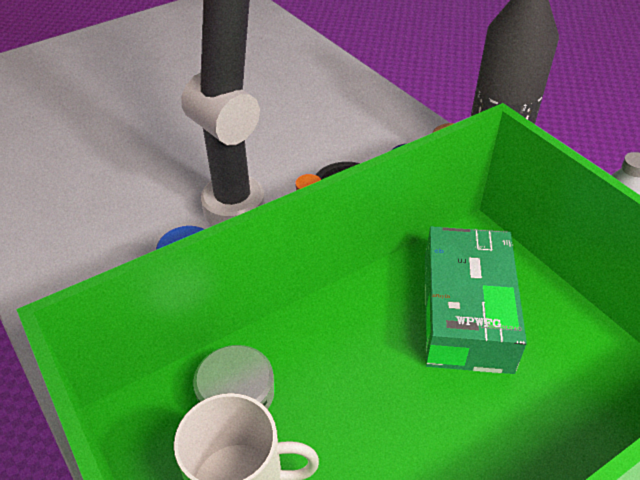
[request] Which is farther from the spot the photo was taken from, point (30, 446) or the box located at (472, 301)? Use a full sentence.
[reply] Comparing the box located at (472, 301) and point (30, 446), the more distant object is point (30, 446).
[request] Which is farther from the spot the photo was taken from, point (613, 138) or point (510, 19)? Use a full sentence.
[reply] Comparing point (510, 19) and point (613, 138), the more distant object is point (613, 138).
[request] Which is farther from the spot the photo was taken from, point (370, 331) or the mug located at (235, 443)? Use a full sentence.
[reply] Comparing the mug located at (235, 443) and point (370, 331), the more distant object is point (370, 331).
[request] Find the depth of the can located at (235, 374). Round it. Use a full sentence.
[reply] The can located at (235, 374) lies at roughly 69 centimeters from the camera.
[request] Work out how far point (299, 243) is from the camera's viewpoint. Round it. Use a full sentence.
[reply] In this image, the depth of point (299, 243) is roughly 73 centimeters.
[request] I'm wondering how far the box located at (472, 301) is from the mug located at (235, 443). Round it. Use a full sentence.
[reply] Between the mug located at (235, 443) and the box located at (472, 301), the distance is 30 centimeters.
